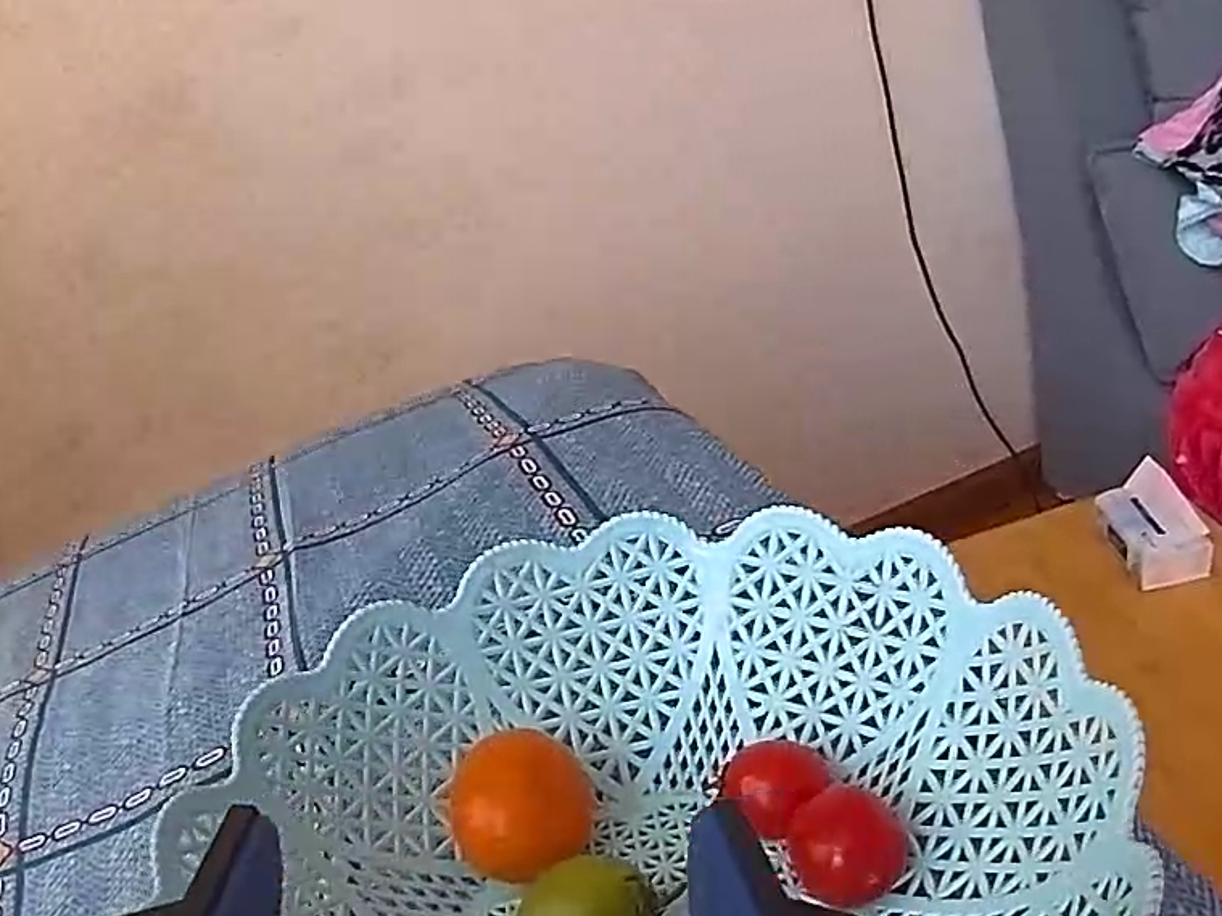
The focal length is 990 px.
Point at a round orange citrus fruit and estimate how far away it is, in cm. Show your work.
Location: (516, 791)
Opposite edges: (453, 835), (584, 770)
Apparent size = √((584 − 453)² + (835 − 770)²) = 146 px
True size ≈ 3.6 cm
Depth = focal length × true size ÷ apparent size = 990 × 3.6 ÷ 146 = 24.4 cm
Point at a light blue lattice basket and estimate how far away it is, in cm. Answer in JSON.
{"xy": [659, 646], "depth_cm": 28.1}
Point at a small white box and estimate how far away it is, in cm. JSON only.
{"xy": [1151, 522], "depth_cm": 87.1}
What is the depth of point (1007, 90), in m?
1.155
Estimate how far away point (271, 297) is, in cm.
113.6
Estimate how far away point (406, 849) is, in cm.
26.0
